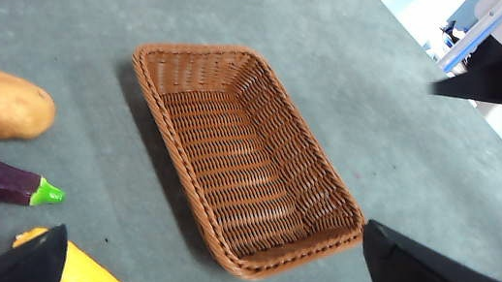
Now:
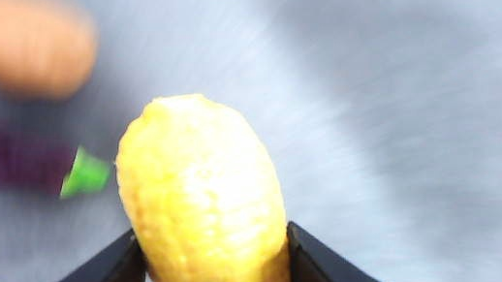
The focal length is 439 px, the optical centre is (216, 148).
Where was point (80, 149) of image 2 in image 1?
[43, 179]
